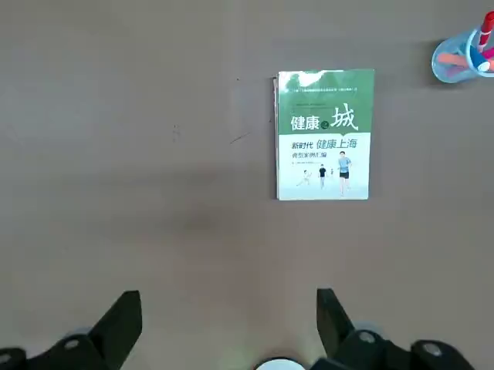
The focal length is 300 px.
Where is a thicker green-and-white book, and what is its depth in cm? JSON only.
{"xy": [325, 135], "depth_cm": 56.0}
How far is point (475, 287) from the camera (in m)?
0.660
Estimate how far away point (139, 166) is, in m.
0.621
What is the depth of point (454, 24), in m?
0.556
